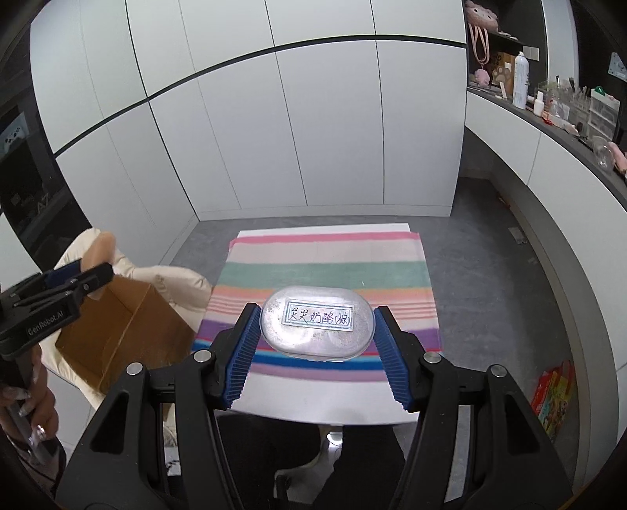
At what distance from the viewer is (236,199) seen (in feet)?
5.068

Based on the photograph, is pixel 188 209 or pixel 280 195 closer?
pixel 280 195

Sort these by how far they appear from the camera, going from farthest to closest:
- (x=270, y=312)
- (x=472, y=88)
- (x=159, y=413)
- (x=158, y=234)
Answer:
(x=158, y=234) → (x=472, y=88) → (x=270, y=312) → (x=159, y=413)

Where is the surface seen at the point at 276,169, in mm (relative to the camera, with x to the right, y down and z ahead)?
(-223, -457, 1343)

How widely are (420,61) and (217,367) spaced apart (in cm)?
125.0

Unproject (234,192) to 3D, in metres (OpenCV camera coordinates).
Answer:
(-0.536, -0.366, 1.515)

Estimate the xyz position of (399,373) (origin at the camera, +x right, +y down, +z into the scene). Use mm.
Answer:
(29, 44, 72)

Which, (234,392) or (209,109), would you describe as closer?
(234,392)

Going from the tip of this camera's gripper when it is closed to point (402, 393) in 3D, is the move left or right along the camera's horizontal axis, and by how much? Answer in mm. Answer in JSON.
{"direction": "right", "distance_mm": 28}

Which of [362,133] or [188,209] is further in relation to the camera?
[188,209]

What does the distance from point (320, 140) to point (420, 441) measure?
1.292 m

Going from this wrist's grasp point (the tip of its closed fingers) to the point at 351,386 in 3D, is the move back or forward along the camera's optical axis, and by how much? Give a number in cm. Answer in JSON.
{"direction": "forward", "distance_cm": 27.1}

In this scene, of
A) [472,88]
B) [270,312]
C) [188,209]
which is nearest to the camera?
[270,312]

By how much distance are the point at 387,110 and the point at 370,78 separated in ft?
0.597

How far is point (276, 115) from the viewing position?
1.111 meters

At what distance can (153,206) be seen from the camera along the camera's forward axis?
126.9 centimetres

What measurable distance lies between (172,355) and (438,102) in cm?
141.2

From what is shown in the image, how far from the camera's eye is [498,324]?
812mm

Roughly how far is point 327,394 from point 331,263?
1.096 ft

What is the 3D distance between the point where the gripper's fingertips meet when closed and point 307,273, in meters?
0.491

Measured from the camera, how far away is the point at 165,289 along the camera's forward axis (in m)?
0.620

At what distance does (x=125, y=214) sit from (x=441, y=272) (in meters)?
1.733

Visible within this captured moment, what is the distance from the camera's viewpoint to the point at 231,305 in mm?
576

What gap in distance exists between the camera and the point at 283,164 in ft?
4.321

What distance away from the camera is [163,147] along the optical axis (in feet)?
4.241

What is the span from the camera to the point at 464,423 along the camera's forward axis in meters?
0.573

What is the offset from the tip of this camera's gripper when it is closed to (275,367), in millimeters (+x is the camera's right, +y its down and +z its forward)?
(-82, 208, 319)
